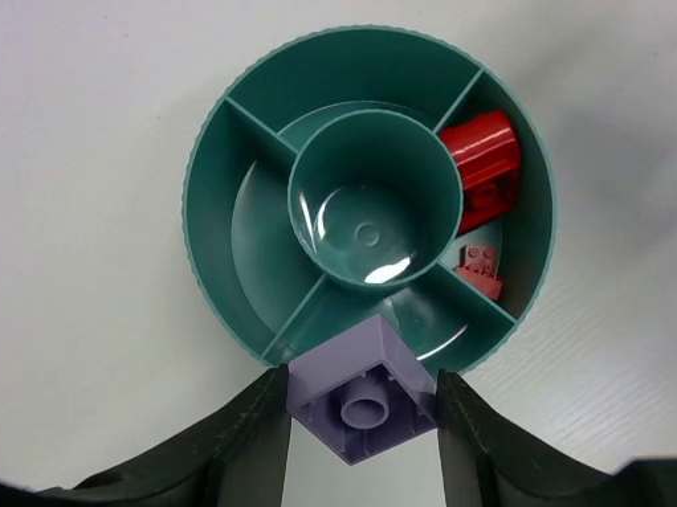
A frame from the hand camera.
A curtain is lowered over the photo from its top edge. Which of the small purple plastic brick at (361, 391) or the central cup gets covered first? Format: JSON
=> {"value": "the central cup"}
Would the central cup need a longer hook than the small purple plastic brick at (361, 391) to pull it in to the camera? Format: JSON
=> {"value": "yes"}
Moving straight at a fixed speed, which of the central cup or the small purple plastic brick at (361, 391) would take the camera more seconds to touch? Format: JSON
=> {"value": "the central cup"}
